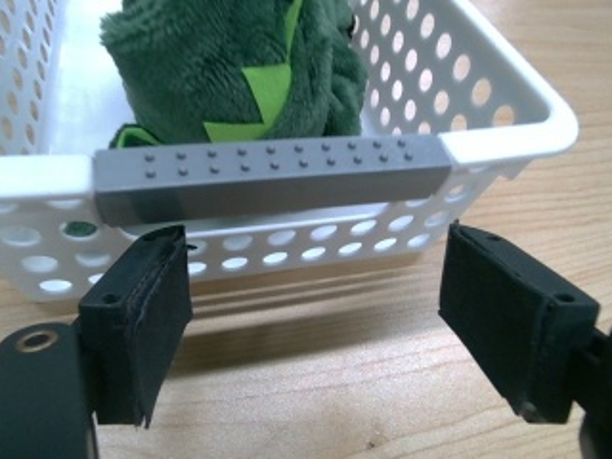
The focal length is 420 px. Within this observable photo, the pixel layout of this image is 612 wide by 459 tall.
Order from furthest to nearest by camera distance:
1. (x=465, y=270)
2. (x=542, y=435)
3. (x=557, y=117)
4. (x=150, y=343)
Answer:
(x=542, y=435) → (x=557, y=117) → (x=465, y=270) → (x=150, y=343)

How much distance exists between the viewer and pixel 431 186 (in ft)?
0.352

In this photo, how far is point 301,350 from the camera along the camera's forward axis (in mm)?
143

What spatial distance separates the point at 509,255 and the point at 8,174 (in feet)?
0.332

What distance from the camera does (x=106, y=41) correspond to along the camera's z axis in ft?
0.349

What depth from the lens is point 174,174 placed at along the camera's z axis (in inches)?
3.28

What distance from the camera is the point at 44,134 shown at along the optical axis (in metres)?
0.171

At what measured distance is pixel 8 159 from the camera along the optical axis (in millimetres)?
78

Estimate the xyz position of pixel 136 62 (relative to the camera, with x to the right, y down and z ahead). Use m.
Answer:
(-0.045, -0.045, 0.107)

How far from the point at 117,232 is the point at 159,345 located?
0.088 feet

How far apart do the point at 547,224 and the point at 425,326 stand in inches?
3.59

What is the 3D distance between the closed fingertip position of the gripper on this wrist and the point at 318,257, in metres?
0.038

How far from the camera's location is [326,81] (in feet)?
0.456

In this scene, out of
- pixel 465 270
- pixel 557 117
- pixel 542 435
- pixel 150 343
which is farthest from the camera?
pixel 542 435

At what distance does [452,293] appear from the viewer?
10.1 cm

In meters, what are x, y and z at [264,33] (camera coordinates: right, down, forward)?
(-0.012, -0.056, 0.117)

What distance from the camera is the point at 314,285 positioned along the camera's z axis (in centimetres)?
16.0

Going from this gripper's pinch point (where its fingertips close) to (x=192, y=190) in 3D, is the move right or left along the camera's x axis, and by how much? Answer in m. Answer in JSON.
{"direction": "left", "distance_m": 0.024}

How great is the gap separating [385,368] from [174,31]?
123 millimetres

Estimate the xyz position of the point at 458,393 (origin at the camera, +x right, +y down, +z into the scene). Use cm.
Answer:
(5.2, 5.6, 14.6)

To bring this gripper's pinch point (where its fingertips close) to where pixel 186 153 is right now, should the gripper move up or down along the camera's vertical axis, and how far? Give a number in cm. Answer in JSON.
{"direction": "up", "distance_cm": 2.4}

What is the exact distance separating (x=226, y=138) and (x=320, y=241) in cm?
4.6

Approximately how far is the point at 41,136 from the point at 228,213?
0.126 m

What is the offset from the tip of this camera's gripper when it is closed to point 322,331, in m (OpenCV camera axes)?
(0.005, 0.029, 0.035)

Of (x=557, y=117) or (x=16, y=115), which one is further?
(x=16, y=115)

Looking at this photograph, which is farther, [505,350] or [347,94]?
[347,94]

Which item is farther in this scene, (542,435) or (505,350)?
(542,435)
